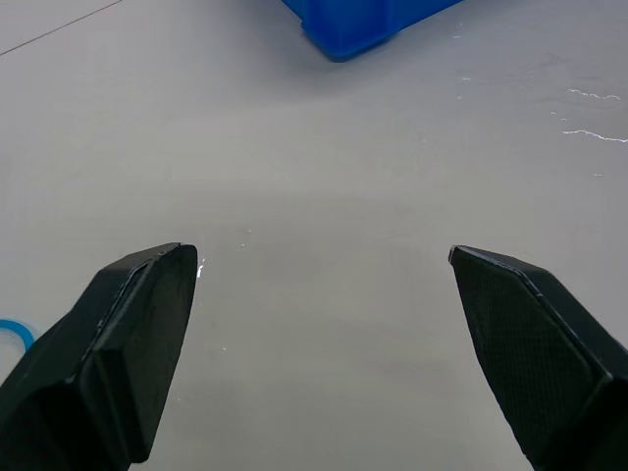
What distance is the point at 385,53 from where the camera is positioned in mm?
228

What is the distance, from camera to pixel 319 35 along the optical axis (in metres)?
0.22

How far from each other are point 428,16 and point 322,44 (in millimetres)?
73

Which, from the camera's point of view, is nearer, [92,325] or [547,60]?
[92,325]

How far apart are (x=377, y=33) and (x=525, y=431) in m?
0.22

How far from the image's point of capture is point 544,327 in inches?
2.53

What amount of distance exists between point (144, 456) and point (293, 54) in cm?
23.2

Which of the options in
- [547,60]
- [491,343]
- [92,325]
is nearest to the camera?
[92,325]

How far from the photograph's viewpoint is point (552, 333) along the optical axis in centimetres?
6.2

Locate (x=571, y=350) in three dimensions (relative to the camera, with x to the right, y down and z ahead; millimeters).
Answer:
(41, 18, 59)

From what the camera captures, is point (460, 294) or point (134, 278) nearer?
point (134, 278)

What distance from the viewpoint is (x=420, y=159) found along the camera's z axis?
0.590 feet

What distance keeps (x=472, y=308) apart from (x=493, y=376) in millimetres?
16

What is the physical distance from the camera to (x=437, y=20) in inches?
9.29

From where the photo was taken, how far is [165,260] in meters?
0.08

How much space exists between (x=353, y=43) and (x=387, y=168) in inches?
3.54

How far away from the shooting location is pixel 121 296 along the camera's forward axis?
0.07 metres

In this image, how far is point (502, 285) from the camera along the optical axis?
0.08m

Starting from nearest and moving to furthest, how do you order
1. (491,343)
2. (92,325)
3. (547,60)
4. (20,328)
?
(92,325) < (491,343) < (20,328) < (547,60)

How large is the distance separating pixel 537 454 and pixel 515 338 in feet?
0.07

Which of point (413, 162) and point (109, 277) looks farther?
point (413, 162)

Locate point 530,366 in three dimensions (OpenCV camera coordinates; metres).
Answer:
(0.039, 0.024, 0.068)

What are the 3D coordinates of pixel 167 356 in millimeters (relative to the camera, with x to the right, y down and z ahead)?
(-28, 25, 77)
